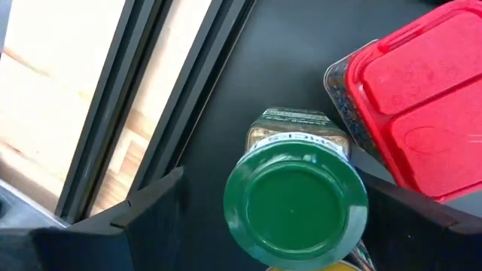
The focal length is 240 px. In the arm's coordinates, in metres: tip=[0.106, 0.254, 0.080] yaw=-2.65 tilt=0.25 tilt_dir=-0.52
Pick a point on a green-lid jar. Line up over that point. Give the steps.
Green-lid jar: at (296, 203)
Going straight down, the gripper lands at: (265, 180)
Gap right in the image ≈ 0.011 m
Gap up in the image ≈ 0.004 m
Image right, in the arm's axes = (cos(yaw), sin(yaw)) = (cos(-2.65), sin(-2.65)) = (-0.882, -0.472)
Image up, in the arm's axes = (-sin(yaw), cos(yaw)) = (0.472, -0.882)
Move = gap right · image right + gap up · image up = 0.011 · (-0.882, -0.472) + 0.004 · (0.472, -0.882) = (-0.008, -0.009) m
New position = tip + move = (0.106, 0.254) + (-0.008, -0.009) = (0.098, 0.245) m
Distance to move = √((-0.008)² + (-0.009)²) = 0.012 m
Lined up before the move (within 0.02 m)? 0.012 < 0.02, so yes
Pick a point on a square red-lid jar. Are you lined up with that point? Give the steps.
Square red-lid jar: at (422, 98)
Going straight down, the gripper lands at: (265, 180)
Gap right in the image ≈ 0.056 m
Gap up in the image ≈ 0.036 m
Image right, in the arm's axes = (cos(yaw), sin(yaw)) = (cos(-2.65), sin(-2.65)) = (-0.882, -0.472)
Image up, in the arm's axes = (-sin(yaw), cos(yaw)) = (0.472, -0.882)
Move = gap right · image right + gap up · image up = 0.056 · (-0.882, -0.472) + 0.036 · (0.472, -0.882) = (-0.032, -0.058) m
New position = tip + move = (0.106, 0.254) + (-0.032, -0.058) = (0.074, 0.196) m
Distance to move = √((-0.032)² + (-0.058)²) = 0.066 m
Lined up (within 0.02 m)? 0.066 ≥ 0.02, so no
